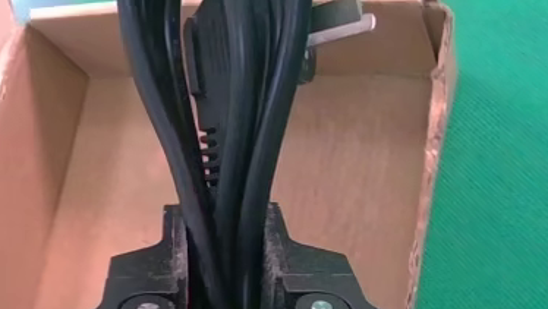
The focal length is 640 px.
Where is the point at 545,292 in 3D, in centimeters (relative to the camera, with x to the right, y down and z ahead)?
(9.0, 4.7, 22.3)

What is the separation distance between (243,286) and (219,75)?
0.048 metres

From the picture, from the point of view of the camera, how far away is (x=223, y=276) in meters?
0.140

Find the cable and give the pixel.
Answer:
[214, 41]

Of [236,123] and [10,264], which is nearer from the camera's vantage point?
[236,123]

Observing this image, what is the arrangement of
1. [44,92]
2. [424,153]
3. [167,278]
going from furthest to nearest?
[44,92] > [424,153] > [167,278]

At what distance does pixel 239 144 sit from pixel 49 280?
7.54 inches

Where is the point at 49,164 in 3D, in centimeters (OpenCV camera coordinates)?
(-10.7, 0.4, 29.5)

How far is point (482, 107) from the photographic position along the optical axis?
25.0 centimetres

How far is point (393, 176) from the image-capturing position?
246 mm

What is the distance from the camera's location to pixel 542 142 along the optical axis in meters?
0.239

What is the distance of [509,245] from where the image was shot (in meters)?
0.231

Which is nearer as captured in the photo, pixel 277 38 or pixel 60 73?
pixel 277 38

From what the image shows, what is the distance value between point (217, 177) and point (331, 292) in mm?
38

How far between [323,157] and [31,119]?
0.134 m

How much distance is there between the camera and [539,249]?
227 mm

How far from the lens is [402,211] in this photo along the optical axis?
241 mm

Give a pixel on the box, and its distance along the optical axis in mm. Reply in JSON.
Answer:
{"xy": [0, 202], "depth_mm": 270}

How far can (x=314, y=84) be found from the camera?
0.270 m
